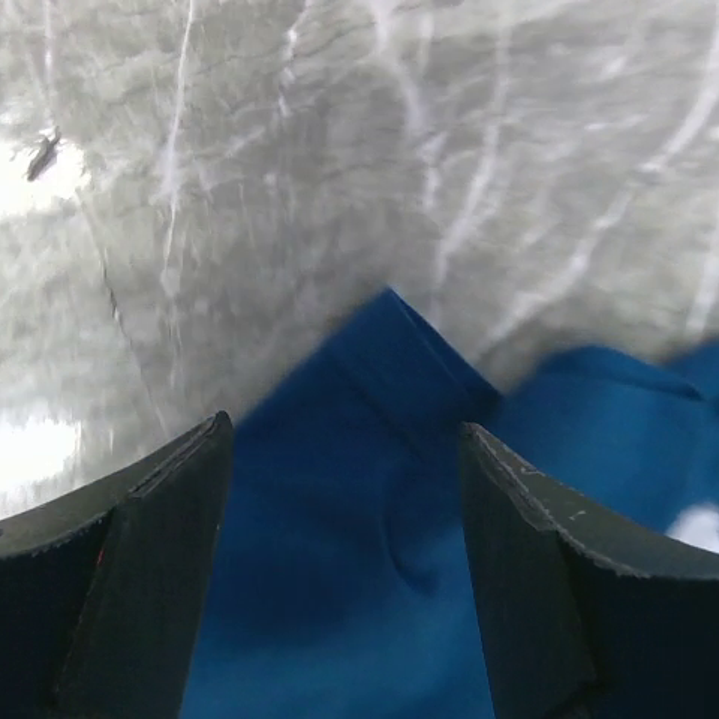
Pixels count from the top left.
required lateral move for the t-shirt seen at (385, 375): right
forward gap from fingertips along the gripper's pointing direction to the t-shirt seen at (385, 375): 29 millimetres
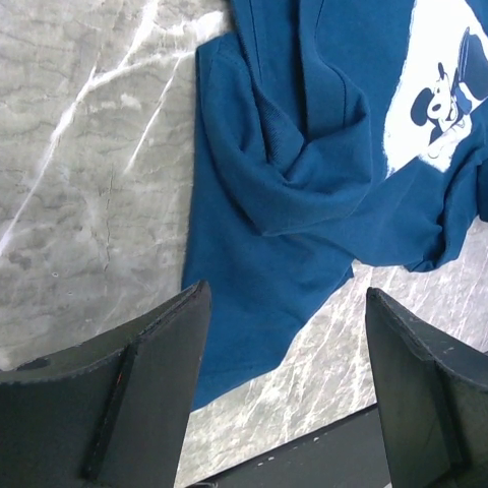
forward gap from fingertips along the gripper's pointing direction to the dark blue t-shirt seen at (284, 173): 79 millimetres
